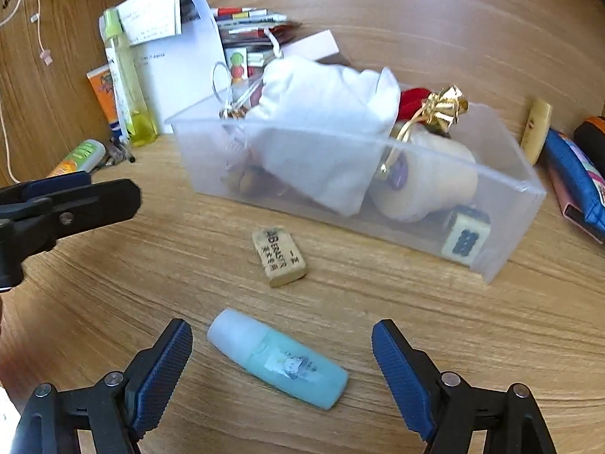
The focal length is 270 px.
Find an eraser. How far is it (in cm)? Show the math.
Location: (281, 257)
Opposite edges: (261, 260), (297, 247)
Size in the image = √((297 − 261)² + (260 − 247)²) = 38 px
Physical size ≈ 2.3 cm
Distance = focal length × physical size ÷ size in the image = 270 × 2.3 ÷ 38 = 16.3 cm
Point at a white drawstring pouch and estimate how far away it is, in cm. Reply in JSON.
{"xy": [310, 98], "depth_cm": 14.1}
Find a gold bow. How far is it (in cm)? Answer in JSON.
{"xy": [442, 108], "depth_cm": 13.9}
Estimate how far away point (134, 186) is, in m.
0.106
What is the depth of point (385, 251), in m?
0.172
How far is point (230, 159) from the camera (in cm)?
18.4
